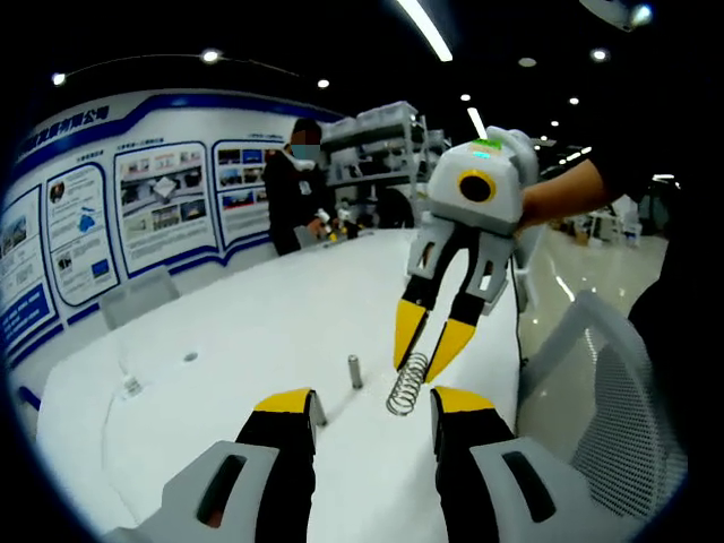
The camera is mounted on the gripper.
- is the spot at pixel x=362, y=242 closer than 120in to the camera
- Yep
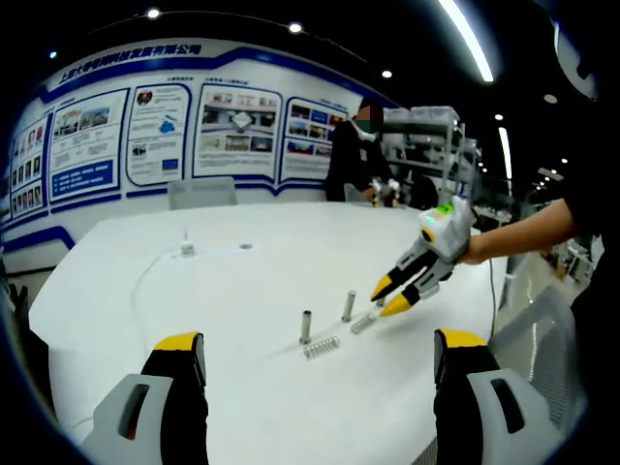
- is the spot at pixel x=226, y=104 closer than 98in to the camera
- Yep
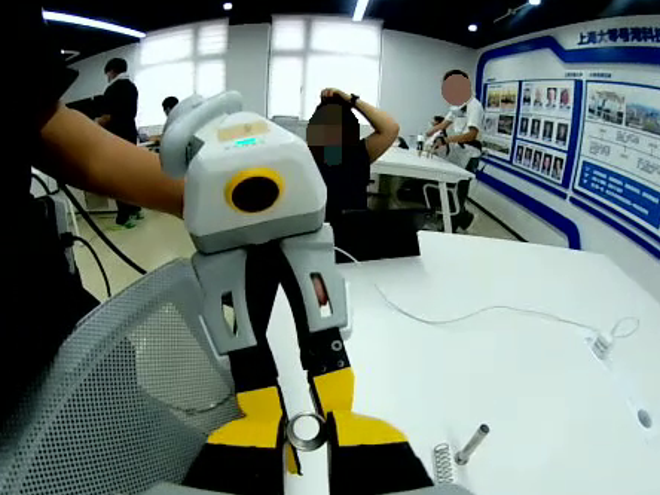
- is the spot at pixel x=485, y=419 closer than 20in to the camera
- Yep
